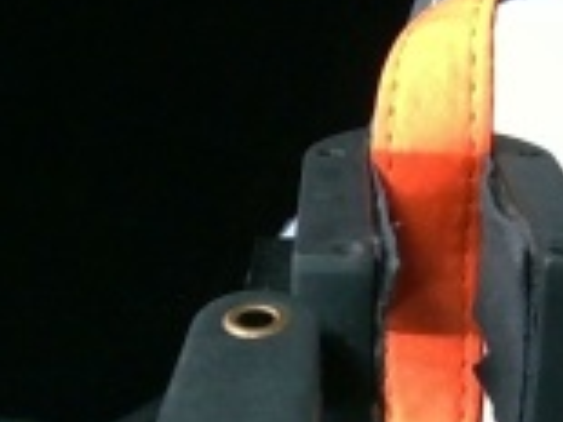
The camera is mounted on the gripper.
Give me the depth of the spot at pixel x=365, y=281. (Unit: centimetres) Around 8.2 centimetres.
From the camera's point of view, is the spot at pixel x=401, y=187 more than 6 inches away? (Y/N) N
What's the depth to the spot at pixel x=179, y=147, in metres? The spot at pixel x=179, y=147 sits about 1.331 metres away.
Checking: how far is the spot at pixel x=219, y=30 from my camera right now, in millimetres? About 1291 millimetres.
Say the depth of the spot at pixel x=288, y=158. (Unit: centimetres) I'd estimate 143.1 centimetres.
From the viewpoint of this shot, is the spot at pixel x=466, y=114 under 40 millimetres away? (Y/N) N
